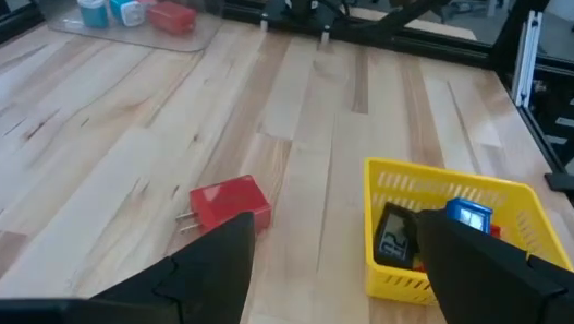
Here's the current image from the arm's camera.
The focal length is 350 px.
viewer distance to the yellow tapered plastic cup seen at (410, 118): no yellow tapered plastic cup in this image
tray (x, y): (395, 279)
